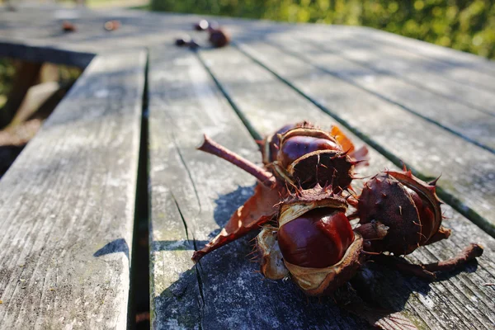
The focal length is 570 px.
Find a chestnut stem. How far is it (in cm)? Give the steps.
Location: (238, 161)
Edges: (203, 142), (275, 182)
Apparent span = sqrt((275 - 203)**2 + (182 - 142)**2) = 82 px
True span ~ 4.5 cm
Depth = focal length * true span / apparent span = 570 * 4.5 / 82 = 31.3 cm
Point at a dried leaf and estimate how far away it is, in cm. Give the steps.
Location: (245, 219)
Edges: (195, 261), (278, 190)
Apparent span = sqrt((278 - 195)**2 + (261 - 190)**2) = 109 px
True span ~ 5.6 cm
Depth = focal length * true span / apparent span = 570 * 5.6 / 109 = 29.3 cm
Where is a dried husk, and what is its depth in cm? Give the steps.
Location: (271, 254)
Edges: (264, 226), (276, 279)
Apparent span = sqrt((276 - 264)**2 + (279 - 226)**2) = 54 px
True span ~ 2.4 cm
Depth = focal length * true span / apparent span = 570 * 2.4 / 54 = 25.3 cm
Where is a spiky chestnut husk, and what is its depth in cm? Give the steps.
Location: (311, 242)
Edges: (309, 190), (313, 294)
Apparent span = sqrt((313 - 309)**2 + (294 - 190)**2) = 104 px
True span ~ 4.5 cm
Depth = focal length * true span / apparent span = 570 * 4.5 / 104 = 24.7 cm
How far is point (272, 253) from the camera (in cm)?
25.2
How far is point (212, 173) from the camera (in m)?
0.38
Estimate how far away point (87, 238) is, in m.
0.30
